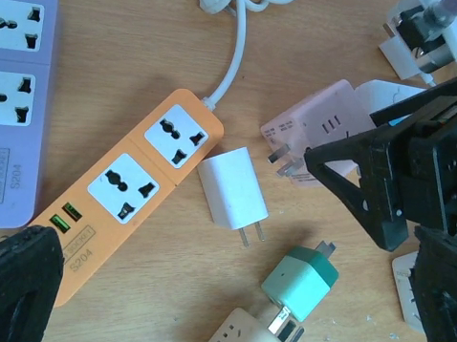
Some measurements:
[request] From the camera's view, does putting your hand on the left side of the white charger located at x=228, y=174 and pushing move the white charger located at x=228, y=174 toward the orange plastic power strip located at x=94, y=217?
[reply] no
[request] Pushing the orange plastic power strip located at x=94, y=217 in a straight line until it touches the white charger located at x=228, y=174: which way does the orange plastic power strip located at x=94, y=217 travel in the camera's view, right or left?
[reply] right
